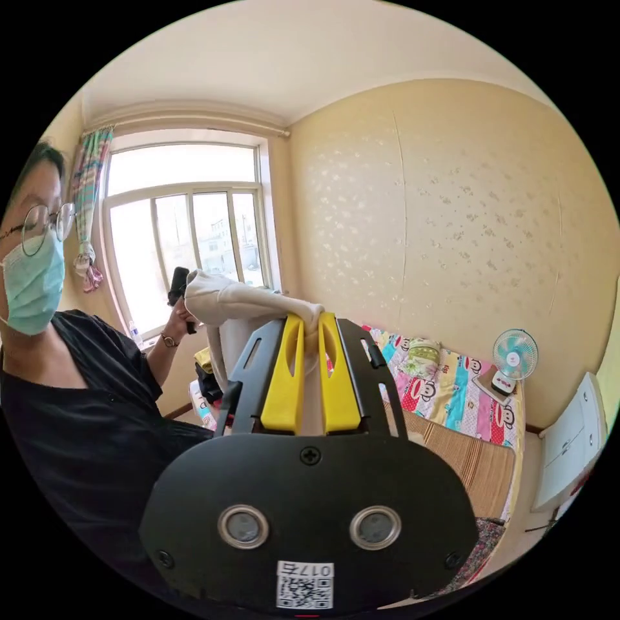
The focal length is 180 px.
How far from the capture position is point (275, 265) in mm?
2112

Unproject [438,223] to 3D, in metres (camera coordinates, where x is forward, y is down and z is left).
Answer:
(1.078, -0.702, -0.993)

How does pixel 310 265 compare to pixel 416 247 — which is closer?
pixel 416 247

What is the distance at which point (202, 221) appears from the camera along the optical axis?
4.961ft

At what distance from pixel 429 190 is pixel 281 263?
5.668 ft

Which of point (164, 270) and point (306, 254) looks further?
point (306, 254)

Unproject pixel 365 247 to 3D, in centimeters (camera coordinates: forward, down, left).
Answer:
(157.6, -63.4, -52.5)

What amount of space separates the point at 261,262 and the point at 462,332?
2.290m

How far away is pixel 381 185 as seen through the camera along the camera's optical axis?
124.2 cm

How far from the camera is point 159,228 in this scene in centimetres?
122.3

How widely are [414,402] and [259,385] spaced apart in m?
1.279

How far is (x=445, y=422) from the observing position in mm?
791

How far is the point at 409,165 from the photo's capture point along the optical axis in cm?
101.8

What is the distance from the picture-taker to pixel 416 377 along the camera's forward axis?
1167mm

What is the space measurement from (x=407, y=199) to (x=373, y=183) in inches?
13.45

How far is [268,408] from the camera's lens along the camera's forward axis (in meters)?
0.063

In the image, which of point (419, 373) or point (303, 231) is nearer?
point (419, 373)

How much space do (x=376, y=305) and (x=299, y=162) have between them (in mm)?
1842

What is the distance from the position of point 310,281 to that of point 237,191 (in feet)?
4.551

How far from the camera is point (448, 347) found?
132.1cm

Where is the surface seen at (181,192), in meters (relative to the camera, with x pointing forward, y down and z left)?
(1.232, -1.174, 1.244)
